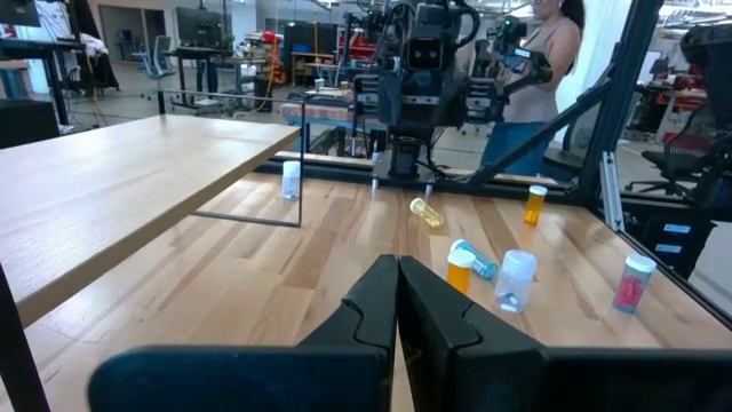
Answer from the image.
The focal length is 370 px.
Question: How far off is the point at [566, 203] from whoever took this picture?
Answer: 0.730 meters, roughly.

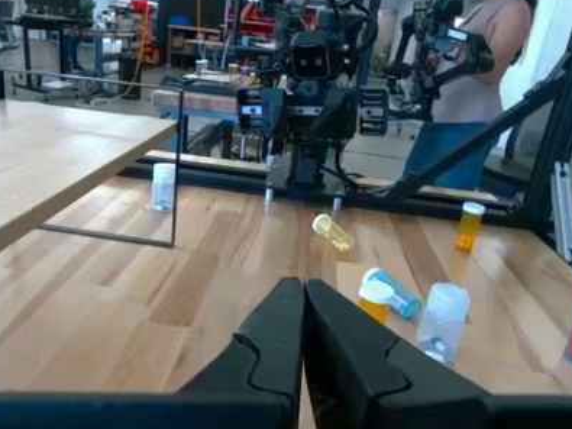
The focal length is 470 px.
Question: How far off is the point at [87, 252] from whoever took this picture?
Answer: 0.505 meters, roughly.

